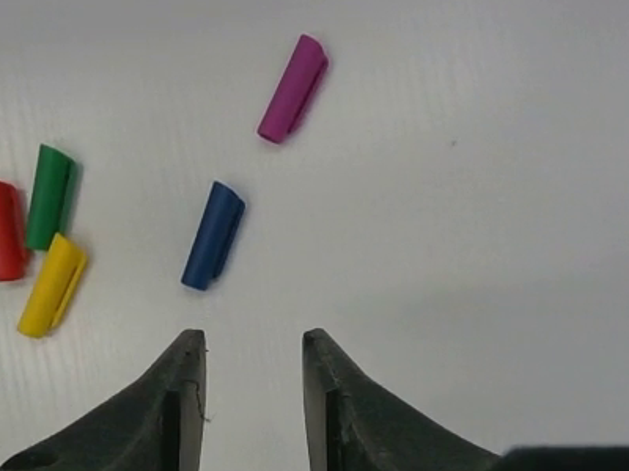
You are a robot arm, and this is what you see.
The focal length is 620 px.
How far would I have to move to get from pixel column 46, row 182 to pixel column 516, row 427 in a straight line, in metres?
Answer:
0.205 m
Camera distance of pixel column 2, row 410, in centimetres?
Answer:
23.5 cm
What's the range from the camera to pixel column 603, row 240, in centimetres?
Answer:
24.6 cm
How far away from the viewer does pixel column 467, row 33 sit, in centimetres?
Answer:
25.4 cm
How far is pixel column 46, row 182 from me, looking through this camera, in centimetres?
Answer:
23.6 cm
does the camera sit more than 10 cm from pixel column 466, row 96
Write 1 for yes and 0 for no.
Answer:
1
